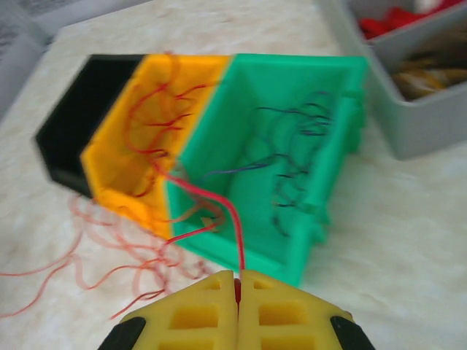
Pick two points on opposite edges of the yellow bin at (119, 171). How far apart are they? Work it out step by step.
Real size ≈ 17.7 cm
Edges: (120, 214), (171, 56)
Apparent size = sqrt((171 - 120)^2 + (214 - 56)^2) = 166 px
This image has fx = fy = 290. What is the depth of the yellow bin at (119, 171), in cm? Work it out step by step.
Distance from the camera = focal length * real size / apparent size = 290 * 17.7 / 166 = 30.9 cm
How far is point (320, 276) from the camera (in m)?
0.230
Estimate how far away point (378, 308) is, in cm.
20.6
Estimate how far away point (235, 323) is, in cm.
6.3
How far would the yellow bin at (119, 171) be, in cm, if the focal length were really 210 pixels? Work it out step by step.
Distance from the camera = focal length * real size / apparent size = 210 * 17.7 / 166 = 22.4 cm
